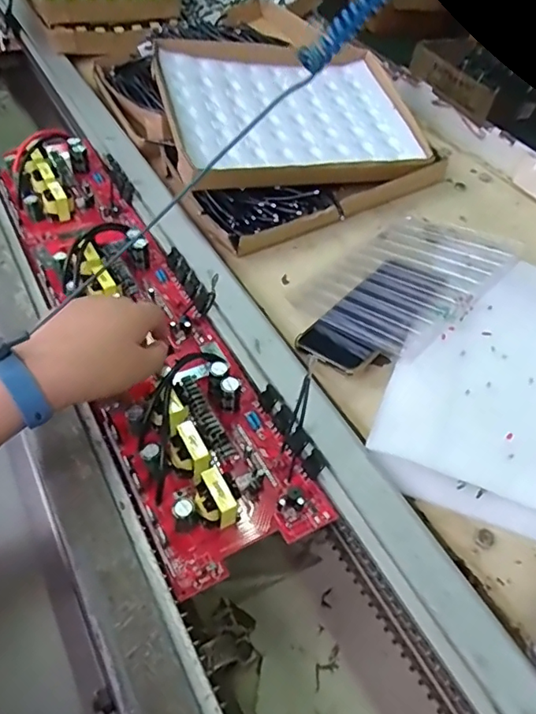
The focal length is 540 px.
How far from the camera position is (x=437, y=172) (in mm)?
684

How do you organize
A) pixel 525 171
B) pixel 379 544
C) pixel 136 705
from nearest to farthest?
pixel 136 705, pixel 379 544, pixel 525 171

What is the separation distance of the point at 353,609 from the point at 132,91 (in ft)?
2.368

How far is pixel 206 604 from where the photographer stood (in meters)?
0.452

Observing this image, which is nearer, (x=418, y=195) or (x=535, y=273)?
(x=535, y=273)

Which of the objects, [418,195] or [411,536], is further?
[418,195]

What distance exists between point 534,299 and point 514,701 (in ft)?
1.202

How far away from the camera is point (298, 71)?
0.735 metres

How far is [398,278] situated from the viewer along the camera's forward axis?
56.5cm

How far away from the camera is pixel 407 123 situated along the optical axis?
693 millimetres

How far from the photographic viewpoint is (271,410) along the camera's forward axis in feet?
1.485

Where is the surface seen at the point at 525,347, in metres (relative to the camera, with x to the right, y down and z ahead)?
(0.236, -0.008, 0.492)

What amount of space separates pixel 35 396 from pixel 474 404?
0.338 metres

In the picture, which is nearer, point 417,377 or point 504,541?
point 504,541

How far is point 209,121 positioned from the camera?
2.081ft

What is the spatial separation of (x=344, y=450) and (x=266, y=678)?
7.35 inches

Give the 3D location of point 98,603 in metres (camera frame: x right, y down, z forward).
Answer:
(-0.106, 0.154, 0.335)

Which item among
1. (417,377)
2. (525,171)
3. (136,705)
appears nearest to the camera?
(136,705)

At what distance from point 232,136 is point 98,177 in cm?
17.6

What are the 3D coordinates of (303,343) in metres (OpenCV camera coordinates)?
(0.034, -0.013, 0.522)

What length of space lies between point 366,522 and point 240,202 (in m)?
0.383

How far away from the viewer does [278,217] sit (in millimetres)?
615

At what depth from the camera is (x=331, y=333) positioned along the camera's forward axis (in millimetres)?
531
